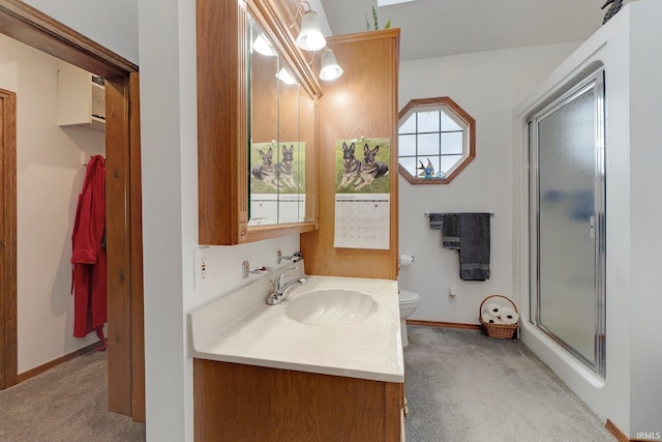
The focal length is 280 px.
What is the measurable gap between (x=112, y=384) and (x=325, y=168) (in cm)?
167

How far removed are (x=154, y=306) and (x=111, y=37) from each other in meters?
1.38

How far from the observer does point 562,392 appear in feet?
6.02

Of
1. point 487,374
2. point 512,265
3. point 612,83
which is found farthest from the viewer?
point 512,265

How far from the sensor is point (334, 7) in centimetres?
242

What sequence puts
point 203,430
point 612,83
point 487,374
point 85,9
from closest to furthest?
point 203,430 < point 85,9 < point 612,83 < point 487,374

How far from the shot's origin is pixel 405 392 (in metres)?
1.83

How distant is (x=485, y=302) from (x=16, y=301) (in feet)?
12.4

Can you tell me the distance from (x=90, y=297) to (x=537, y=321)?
12.3ft

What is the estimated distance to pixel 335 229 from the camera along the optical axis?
5.79ft

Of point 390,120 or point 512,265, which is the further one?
point 512,265

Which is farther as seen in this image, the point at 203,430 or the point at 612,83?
the point at 612,83

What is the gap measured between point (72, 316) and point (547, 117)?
4175 mm

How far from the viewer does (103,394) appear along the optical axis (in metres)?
1.80

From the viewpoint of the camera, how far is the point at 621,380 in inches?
57.8

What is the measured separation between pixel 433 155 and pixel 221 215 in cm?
266

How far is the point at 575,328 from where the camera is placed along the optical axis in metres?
1.93

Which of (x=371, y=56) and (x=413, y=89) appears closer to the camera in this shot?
(x=371, y=56)

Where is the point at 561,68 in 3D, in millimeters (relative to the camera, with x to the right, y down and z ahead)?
(1652, -1091, 2037)

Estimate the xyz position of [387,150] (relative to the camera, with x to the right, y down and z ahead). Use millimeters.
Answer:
(337, -421, 1697)

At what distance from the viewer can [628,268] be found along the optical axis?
57.2 inches

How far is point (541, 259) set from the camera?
2414 millimetres

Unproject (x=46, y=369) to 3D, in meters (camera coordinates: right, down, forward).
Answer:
(-2.07, 1.07, 2.06)
